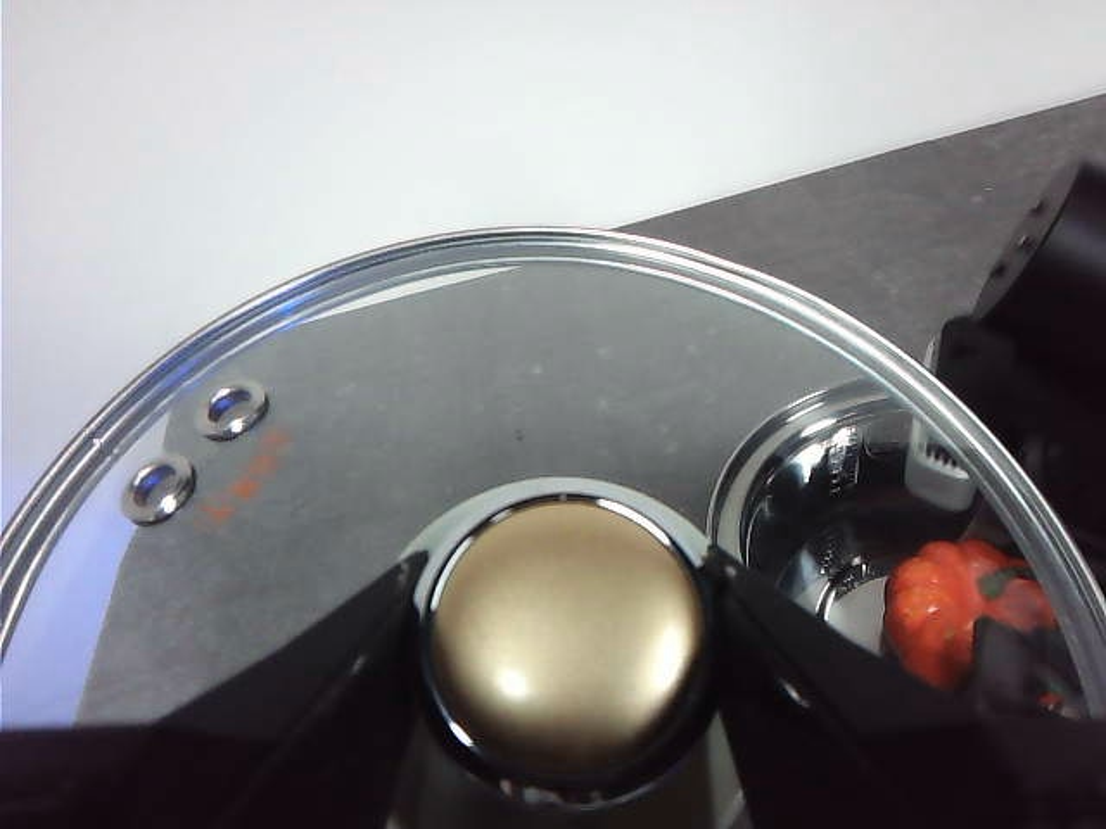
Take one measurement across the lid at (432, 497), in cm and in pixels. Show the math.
True size ≈ 20.0 cm
Edge pixels: (34, 488), (1052, 512)
Apparent size = √((1052 − 34)² + (512 − 488)²) = 1018 px
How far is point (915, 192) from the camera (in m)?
0.80
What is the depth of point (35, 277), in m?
0.76
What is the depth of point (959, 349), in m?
0.27
